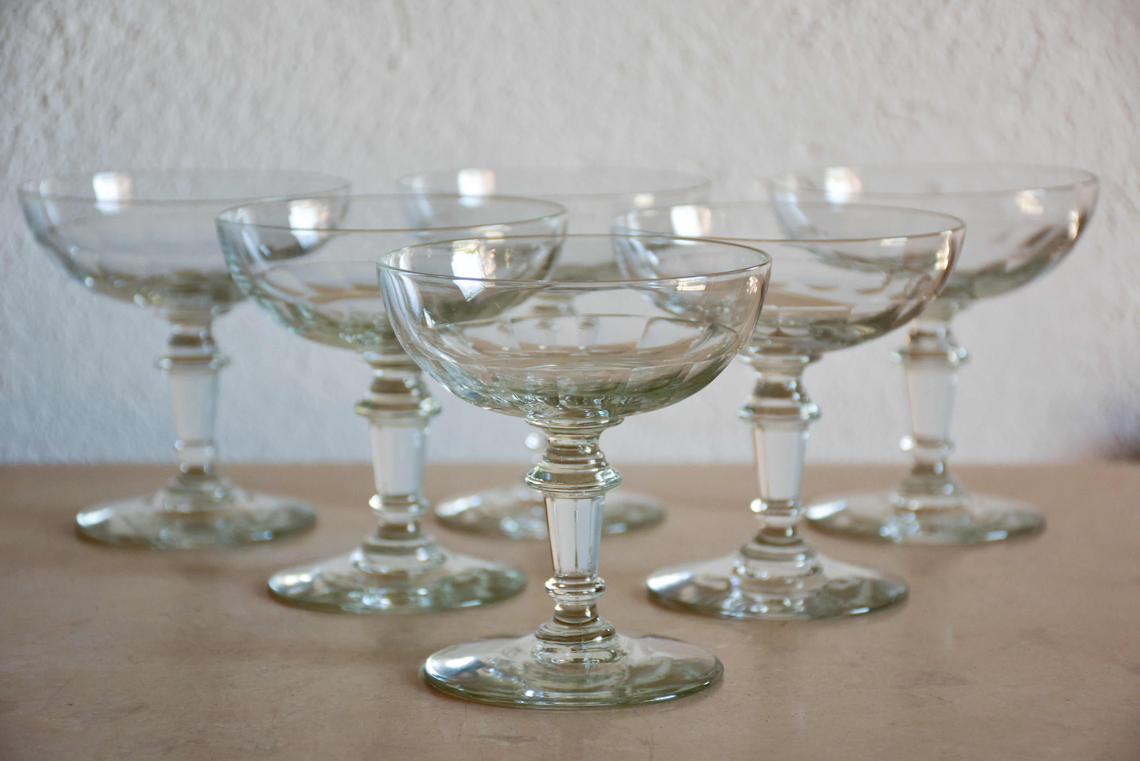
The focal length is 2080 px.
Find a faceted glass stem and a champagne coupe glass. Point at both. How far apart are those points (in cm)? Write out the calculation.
Faceted glass stem: pixel (575, 621), depth ≈ 51.8 cm
Champagne coupe glass: pixel (572, 413), depth ≈ 49.1 cm
Offset in the image plane ≈ 5.2 cm
Depth offset = 51.8 - 49.1 = 2.7 cm
Straight-line distance = √(offset in the image plane² + depth offset²) = √(5.2² + 2.7²) = 5.9 cm
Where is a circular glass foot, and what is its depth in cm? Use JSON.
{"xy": [571, 671], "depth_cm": 50.7}
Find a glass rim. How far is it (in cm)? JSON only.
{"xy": [570, 284], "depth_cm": 46.5}
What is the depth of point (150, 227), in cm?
66.0
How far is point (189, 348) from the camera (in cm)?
70.5
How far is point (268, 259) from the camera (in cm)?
57.5
